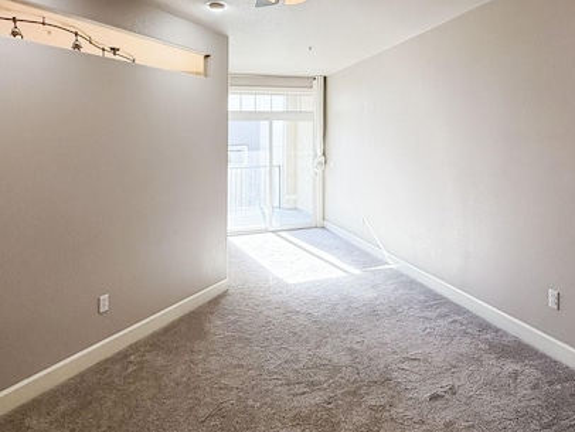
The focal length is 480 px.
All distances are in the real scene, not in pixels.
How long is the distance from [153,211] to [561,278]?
291 centimetres

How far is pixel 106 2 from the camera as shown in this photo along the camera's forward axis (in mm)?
3256

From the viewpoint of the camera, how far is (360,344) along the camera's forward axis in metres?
3.40

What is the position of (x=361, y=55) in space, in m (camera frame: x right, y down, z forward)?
(0.90, -1.90, 5.78)

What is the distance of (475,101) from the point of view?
384 centimetres

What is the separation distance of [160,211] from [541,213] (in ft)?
9.09

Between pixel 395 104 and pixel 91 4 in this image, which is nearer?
pixel 91 4

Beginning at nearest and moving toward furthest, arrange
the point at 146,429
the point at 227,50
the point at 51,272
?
the point at 146,429 < the point at 51,272 < the point at 227,50

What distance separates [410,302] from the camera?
14.1 feet

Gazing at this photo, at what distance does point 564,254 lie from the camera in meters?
3.00

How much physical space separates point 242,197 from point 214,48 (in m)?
3.83

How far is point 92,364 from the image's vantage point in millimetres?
3179

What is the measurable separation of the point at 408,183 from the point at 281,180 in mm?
3604

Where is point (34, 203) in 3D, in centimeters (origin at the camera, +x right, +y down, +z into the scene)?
(-142, -7, 280)

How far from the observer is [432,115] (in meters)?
4.51

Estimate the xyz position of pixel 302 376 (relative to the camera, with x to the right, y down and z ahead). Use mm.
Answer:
(96, 999, 2955)

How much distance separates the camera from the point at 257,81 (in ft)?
23.8

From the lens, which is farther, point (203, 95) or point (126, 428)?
point (203, 95)

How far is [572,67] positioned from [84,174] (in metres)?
3.09

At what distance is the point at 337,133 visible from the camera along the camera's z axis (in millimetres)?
7100

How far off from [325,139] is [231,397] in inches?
213

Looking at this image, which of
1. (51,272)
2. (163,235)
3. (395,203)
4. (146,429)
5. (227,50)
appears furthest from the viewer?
(395,203)

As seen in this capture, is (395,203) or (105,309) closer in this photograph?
(105,309)
